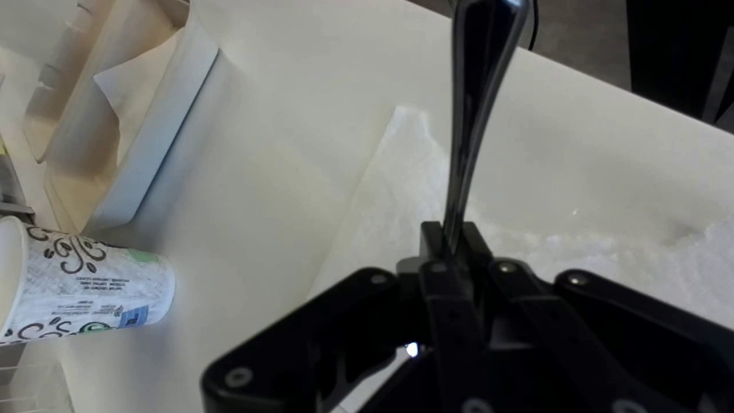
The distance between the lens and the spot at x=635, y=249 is 7 inches.
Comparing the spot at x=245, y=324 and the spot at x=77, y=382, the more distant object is the spot at x=77, y=382.
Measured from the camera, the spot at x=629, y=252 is 7 inches away.
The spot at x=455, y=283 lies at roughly 5 inches from the camera.
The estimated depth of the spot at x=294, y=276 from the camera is 11 inches.
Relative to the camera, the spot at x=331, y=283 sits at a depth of 11 inches.
